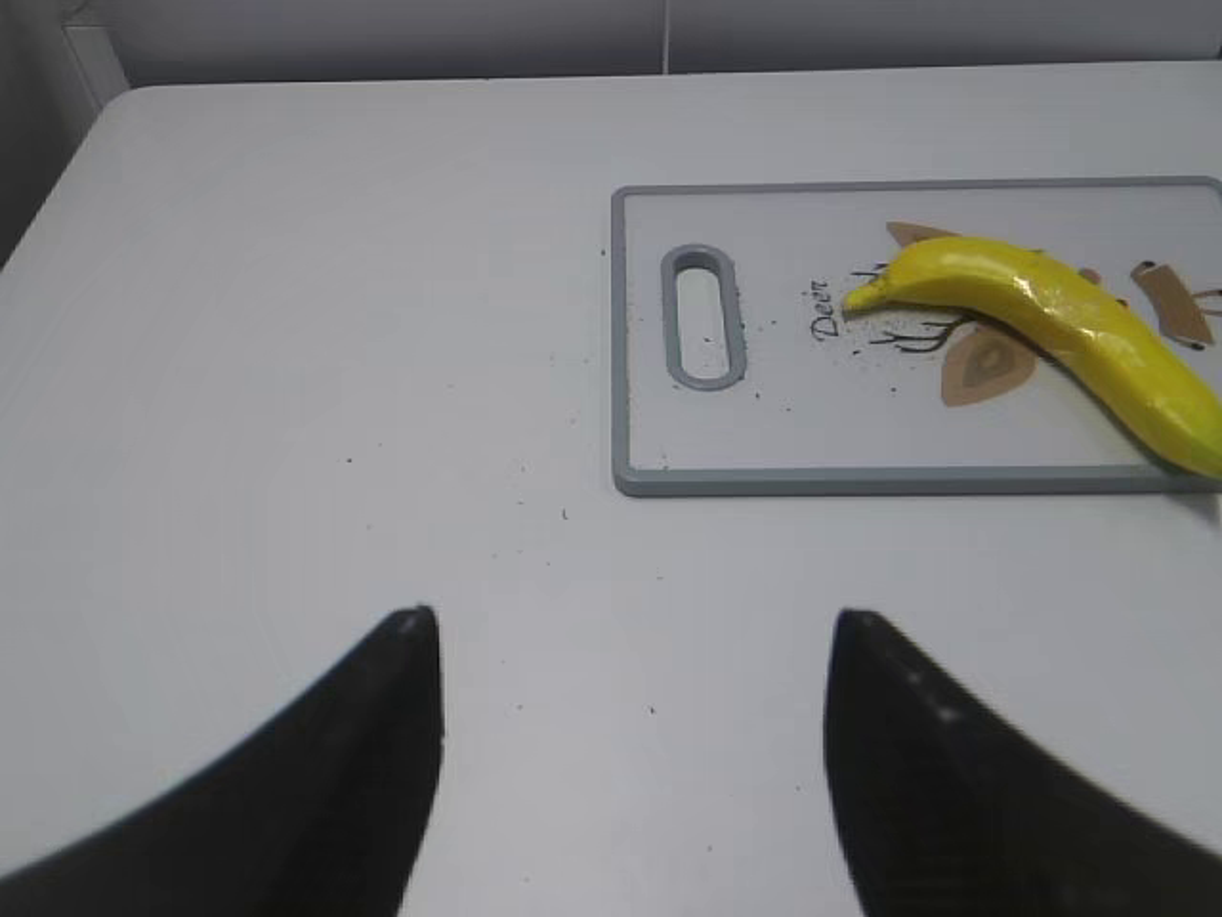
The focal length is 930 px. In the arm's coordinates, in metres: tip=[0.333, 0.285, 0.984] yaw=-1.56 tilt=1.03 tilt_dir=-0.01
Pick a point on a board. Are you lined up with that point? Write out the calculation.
Board: pixel (762, 447)
Spot straight below the gripper: below the image
Error right in the image: about 0.071 m
Error up in the image: about 0.215 m
Image right, in the arm's axes = (cos(yaw), sin(yaw)) = (cos(-1.56), sin(-1.56)) = (0.011, -1.000)
Image up, in the arm's axes = (-sin(yaw), cos(yaw)) = (1.000, 0.011)
Move = error right * image right + error up * image up = 0.071 * (0.011, -1.000) + 0.215 * (1.000, 0.011) = (0.216, -0.069) m
Target = tip + move = (0.333, 0.285) + (0.216, -0.069) = (0.549, 0.216) m
Distance to move = sqrt(0.216^2 + (-0.069)^2) = 0.227 m
Lined up (within 0.02 m)? 0.227 >= 0.02, so no
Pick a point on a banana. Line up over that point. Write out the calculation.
Banana: pixel (1062, 335)
Spot straight below the gripper: below the image
Error right in the image: about 0.215 m
Error up in the image: about 0.268 m
Image right, in the arm's axes = (cos(yaw), sin(yaw)) = (cos(-1.56), sin(-1.56)) = (0.011, -1.000)
Image up, in the arm's axes = (-sin(yaw), cos(yaw)) = (1.000, 0.011)
Move = error right * image right + error up * image up = 0.215 * (0.011, -1.000) + 0.268 * (1.000, 0.011) = (0.270, -0.212) m
Target = tip + move = (0.333, 0.285) + (0.270, -0.212) = (0.603, 0.073) m
Distance to move = sqrt(0.270^2 + (-0.212)^2) = 0.343 m
Lined up before the move (within 0.02 m)? 0.343 >= 0.02, so no
